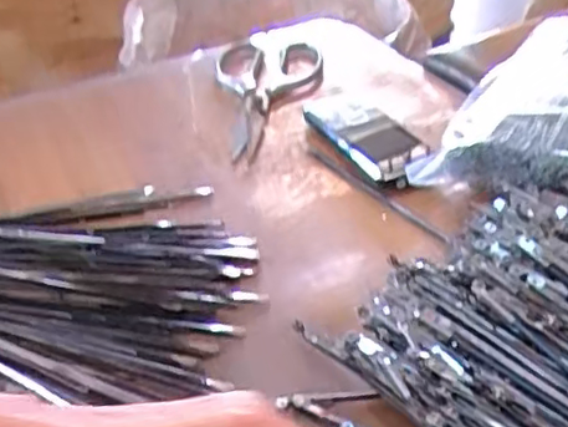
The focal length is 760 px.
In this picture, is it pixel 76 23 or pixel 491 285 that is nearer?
pixel 491 285

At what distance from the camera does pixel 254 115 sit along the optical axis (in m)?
0.62

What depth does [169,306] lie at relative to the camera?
1.402ft

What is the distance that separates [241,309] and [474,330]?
0.14m

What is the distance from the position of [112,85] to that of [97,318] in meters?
0.31

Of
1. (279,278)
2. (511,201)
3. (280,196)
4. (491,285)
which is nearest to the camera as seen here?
(491,285)

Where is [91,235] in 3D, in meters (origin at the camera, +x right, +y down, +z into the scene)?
(-0.124, 0.014, 0.490)

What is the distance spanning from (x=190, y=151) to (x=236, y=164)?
0.04 metres

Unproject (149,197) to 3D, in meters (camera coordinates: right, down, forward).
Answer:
(-0.093, -0.011, 0.524)

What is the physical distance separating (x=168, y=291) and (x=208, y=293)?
22 mm

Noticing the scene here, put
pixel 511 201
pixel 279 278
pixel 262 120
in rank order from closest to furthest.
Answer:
pixel 511 201 < pixel 279 278 < pixel 262 120

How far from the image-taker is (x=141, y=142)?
24.08 inches

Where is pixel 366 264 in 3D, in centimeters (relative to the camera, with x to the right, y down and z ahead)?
(4.9, 3.1, 45.4)

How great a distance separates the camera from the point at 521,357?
1.109 ft

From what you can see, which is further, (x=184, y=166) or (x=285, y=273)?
(x=184, y=166)

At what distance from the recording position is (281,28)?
767mm

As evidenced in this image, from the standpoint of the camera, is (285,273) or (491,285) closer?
(491,285)

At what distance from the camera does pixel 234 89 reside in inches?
26.44

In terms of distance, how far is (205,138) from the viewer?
1.953ft

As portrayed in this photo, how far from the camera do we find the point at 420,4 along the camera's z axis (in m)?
2.07

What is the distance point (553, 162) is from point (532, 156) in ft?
0.05

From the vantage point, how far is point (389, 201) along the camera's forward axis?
51.0 centimetres

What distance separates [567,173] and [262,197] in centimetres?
20.1
